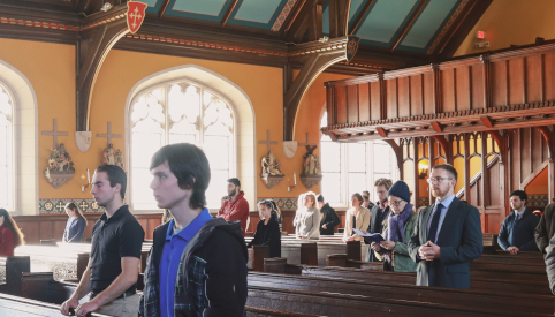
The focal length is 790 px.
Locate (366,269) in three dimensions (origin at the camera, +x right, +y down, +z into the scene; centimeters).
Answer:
(74, 92, 667)

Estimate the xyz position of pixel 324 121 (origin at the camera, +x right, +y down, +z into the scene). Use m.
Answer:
(0.92, -0.73, 16.20)

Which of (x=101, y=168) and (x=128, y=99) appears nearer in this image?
(x=101, y=168)

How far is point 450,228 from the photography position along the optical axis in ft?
15.6

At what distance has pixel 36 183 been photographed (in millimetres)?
12176

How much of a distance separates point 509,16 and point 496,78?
4.32 m

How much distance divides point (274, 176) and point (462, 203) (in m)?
10.3

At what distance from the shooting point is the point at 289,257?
9.56 m

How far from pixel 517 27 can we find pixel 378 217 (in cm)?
877

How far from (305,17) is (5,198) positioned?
6458 millimetres

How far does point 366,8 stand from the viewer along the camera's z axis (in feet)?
50.9

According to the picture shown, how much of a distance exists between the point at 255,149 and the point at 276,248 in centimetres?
654

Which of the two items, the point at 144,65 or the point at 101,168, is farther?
the point at 144,65

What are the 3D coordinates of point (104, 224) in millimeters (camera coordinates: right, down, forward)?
(-845, 319, 3811)

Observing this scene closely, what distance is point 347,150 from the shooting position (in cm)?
1707

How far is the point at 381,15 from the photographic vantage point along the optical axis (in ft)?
52.3

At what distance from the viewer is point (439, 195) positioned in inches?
189

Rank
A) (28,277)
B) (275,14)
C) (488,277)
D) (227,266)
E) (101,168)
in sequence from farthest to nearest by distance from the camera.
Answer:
(275,14), (488,277), (28,277), (101,168), (227,266)

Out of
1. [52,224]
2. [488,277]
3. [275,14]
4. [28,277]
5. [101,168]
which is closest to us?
[101,168]

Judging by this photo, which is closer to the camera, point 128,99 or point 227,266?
point 227,266

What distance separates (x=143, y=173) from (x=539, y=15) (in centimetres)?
853

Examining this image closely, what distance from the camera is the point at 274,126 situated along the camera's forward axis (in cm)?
1521

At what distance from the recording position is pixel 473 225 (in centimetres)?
472
